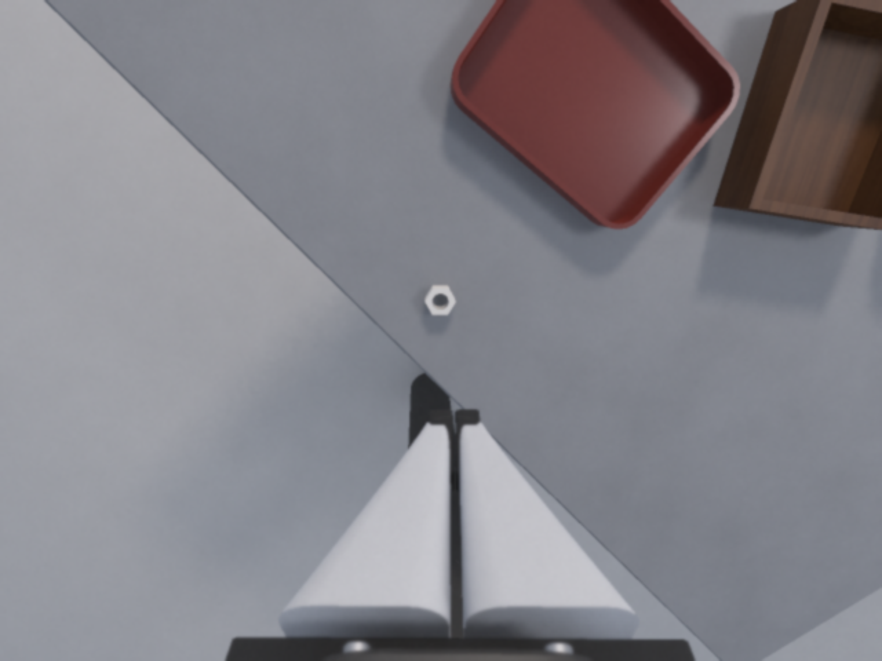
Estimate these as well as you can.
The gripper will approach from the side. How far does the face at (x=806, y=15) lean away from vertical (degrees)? 0°
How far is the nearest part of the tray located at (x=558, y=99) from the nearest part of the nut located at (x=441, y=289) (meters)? 0.082 metres
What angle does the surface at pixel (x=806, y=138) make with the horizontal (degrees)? 0°
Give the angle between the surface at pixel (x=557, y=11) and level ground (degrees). 0°
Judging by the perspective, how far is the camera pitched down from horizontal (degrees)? 72°
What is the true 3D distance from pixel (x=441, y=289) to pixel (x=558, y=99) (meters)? 0.122 metres
